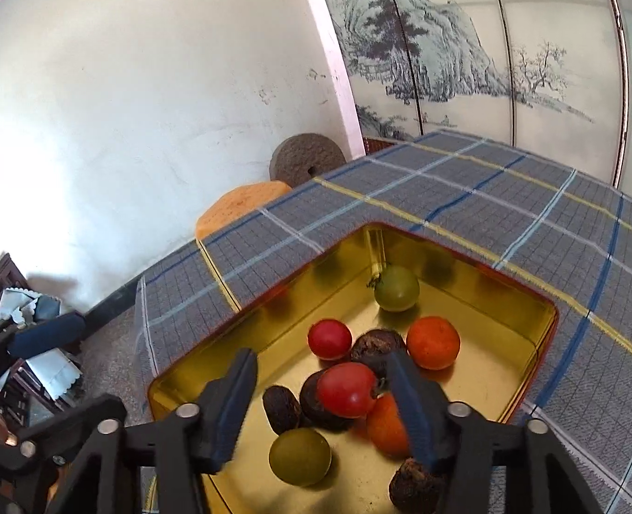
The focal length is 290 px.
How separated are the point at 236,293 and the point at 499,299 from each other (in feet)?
0.816

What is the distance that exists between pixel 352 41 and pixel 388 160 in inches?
49.14

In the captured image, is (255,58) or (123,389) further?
(255,58)

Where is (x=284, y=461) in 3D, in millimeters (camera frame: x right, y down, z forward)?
(-17, 105, 120)

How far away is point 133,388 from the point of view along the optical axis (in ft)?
3.265

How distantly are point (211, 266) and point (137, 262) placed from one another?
1431 millimetres

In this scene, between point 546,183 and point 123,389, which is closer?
point 546,183

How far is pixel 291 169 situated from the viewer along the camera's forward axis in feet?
5.116

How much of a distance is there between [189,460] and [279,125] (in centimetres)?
167.9

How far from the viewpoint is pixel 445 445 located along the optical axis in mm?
57

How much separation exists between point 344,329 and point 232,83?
1537 millimetres

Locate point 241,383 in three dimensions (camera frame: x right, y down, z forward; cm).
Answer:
(-2.6, 4.3, 8.9)

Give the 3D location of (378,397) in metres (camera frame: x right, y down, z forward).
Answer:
(0.037, 0.082, 0.150)

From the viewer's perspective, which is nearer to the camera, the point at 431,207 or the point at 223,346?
the point at 223,346

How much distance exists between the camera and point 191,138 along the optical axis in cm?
132.7

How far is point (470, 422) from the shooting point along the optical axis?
0.061 metres

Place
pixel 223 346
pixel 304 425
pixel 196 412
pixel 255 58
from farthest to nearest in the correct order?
pixel 255 58 → pixel 223 346 → pixel 304 425 → pixel 196 412

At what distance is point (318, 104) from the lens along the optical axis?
1553 mm

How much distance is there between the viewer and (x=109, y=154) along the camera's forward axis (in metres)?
1.135

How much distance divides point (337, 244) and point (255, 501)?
0.662 ft

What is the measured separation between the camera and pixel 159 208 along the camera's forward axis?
1.402 metres

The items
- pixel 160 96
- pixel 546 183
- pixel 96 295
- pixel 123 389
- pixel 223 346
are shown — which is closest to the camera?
pixel 223 346

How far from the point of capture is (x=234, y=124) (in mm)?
1399
